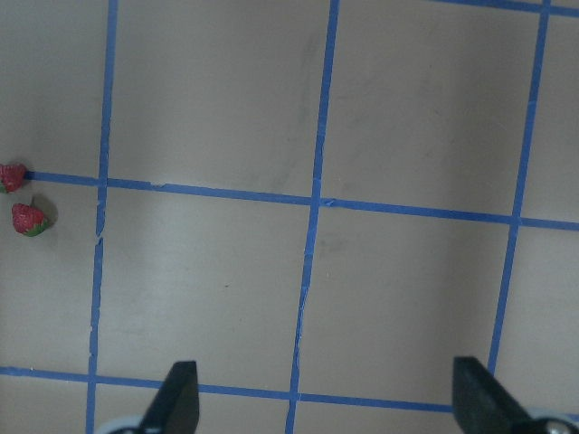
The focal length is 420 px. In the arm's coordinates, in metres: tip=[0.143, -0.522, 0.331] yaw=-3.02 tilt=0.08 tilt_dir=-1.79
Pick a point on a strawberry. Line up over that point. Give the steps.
Strawberry: at (29, 221)
Going straight down, the gripper lands at: (297, 259)
Error right in the image: about -0.289 m
Error up in the image: about 0.052 m
Image right, in the arm's axes = (cos(yaw), sin(yaw)) = (cos(-3.02), sin(-3.02)) = (-0.993, -0.121)
Image up, in the arm's axes = (-sin(yaw), cos(yaw)) = (0.121, -0.993)
Move = error right * image right + error up * image up = -0.289 * (-0.993, -0.121) + 0.052 * (0.121, -0.993) = (0.293, -0.017) m
New position = tip + move = (0.143, -0.522) + (0.293, -0.017) = (0.436, -0.539) m
Length of the move = sqrt(0.293^2 + (-0.017)^2) = 0.293 m
Lined up to begin with (within 0.02 m)? 0.293 >= 0.02, so no
